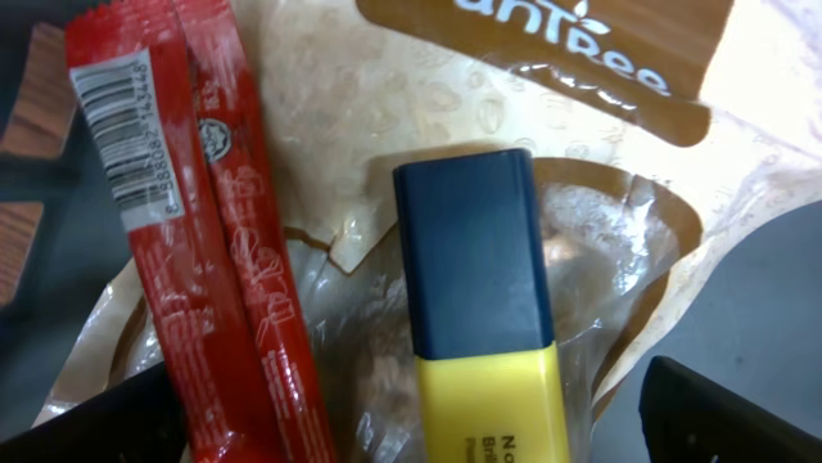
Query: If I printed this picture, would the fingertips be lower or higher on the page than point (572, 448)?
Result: Higher.
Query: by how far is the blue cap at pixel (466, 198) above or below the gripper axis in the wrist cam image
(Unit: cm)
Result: Up: 4.8 cm.
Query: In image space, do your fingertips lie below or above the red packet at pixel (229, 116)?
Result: Below.
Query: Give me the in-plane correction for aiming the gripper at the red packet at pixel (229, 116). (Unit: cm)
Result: Left: 3.1 cm; up: 5.9 cm.
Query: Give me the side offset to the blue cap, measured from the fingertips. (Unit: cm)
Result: Right: 0.9 cm.
